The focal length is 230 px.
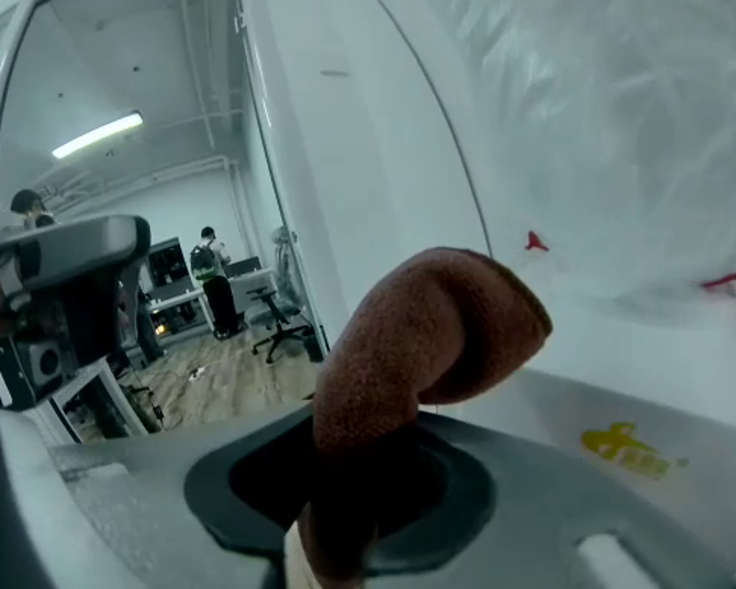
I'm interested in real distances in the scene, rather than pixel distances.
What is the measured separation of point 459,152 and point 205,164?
4337 mm

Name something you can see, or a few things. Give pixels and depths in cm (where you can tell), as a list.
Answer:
- cloth (427, 330): 7.7 cm
- bottle (633, 112)

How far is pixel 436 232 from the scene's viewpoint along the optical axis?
20.19 inches

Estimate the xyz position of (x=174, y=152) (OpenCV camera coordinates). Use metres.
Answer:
(-3.036, -2.279, 2.531)

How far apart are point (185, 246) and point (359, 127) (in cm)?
414.2

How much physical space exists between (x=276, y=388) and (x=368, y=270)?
4.677 feet

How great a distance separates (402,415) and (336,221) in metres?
0.560

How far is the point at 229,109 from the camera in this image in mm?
2336

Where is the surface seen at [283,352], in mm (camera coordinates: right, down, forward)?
(-837, 587, 2177)

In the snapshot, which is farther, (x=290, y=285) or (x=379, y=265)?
(x=290, y=285)

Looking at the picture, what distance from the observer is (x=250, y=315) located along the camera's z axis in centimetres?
195.9

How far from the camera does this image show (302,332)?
2.202 meters

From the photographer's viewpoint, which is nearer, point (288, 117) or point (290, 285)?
point (288, 117)

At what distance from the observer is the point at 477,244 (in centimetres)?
43.2

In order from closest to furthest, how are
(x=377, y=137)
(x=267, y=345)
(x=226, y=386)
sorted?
(x=377, y=137) < (x=226, y=386) < (x=267, y=345)

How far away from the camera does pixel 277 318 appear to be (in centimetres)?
199.2

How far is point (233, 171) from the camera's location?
10.861ft

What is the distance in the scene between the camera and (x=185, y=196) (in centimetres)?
305.0
